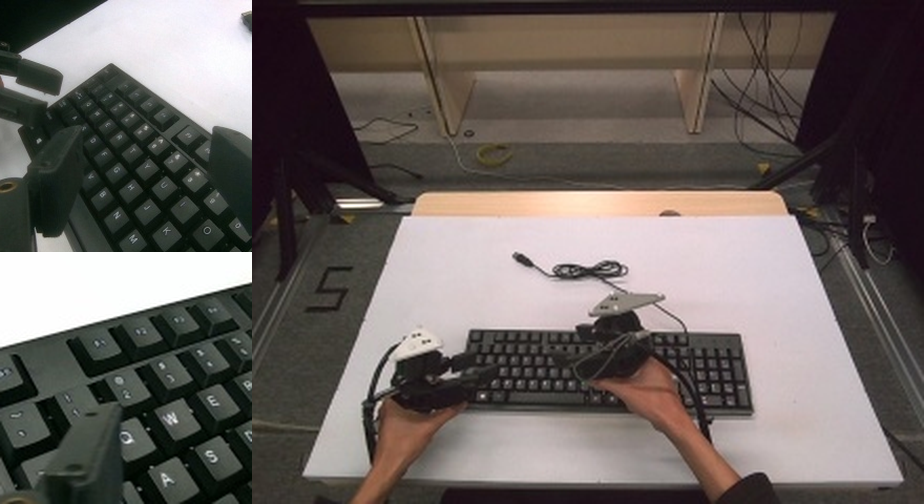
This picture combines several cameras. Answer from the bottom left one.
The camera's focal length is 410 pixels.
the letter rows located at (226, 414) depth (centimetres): 15
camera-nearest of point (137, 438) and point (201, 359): point (137, 438)
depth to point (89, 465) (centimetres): 7
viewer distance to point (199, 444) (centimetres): 14
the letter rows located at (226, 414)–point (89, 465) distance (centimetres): 9
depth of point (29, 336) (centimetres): 19
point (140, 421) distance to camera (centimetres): 15
